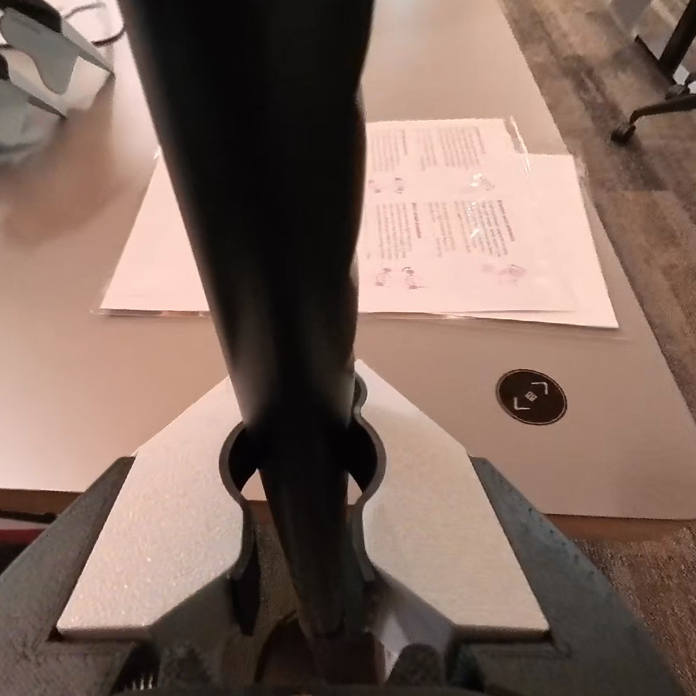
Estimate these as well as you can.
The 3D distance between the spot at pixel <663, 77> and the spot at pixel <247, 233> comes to 2.682 metres.
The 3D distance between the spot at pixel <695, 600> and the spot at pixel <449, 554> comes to 1.057 metres.
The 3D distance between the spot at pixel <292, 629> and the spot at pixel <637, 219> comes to 1.530 metres.
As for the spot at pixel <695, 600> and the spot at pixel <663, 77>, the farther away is the spot at pixel <663, 77>.
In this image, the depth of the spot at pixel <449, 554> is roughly 0.072 metres.
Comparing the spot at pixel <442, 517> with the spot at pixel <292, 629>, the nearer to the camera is the spot at pixel <442, 517>.
